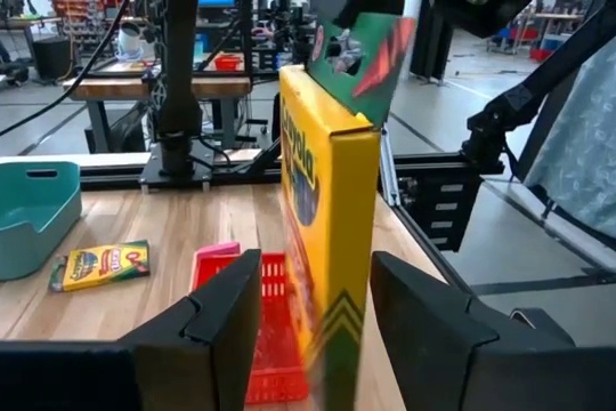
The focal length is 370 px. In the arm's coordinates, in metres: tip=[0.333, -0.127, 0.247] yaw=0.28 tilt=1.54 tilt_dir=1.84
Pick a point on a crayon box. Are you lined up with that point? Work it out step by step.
Crayon box: pixel (332, 206)
Spot straight below the gripper: (317, 272)
Gap right in the image ≈ -0.002 m
Gap up in the image ≈ -0.021 m, ignoring height (the point only appears above the landing spot because of the viewpoint)
Image right, in the arm's axes = (cos(yaw), sin(yaw)) = (cos(0.28), sin(0.28)) = (0.961, 0.276)
Image up, in the arm's axes = (-sin(yaw), cos(yaw)) = (-0.276, 0.961)
Move = gap right × image right + gap up × image up = -0.002 × (0.961, 0.276) + (-0.021) × (-0.276, 0.961) = (0.004, -0.021) m
New position = tip + move = (0.333, -0.127) + (0.004, -0.021) = (0.337, -0.148) m
Distance to move = √(0.004² + (-0.021)²) = 0.021 m
Lined up (within 0.02 m)? 0.021 ≥ 0.02, so no
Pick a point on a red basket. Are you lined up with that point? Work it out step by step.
Red basket: pixel (275, 331)
Spot straight below the gripper: (317, 272)
Gap right in the image ≈ -0.006 m
Gap up in the image ≈ 0.236 m, ignoring height (the point only appears below the landing spot because of the viewpoint)
Image right, in the arm's axes = (cos(yaw), sin(yaw)) = (cos(0.28), sin(0.28)) = (0.961, 0.276)
Image up, in the arm's axes = (-sin(yaw), cos(yaw)) = (-0.276, 0.961)
Move = gap right × image right + gap up × image up = -0.006 × (0.961, 0.276) + 0.236 × (-0.276, 0.961) = (-0.071, 0.225) m
New position = tip + move = (0.333, -0.127) + (-0.071, 0.225) = (0.262, 0.098) m
Distance to move = √((-0.071)² + 0.225²) = 0.236 m
Lined up (within 0.02 m)? 0.236 ≥ 0.02, so no
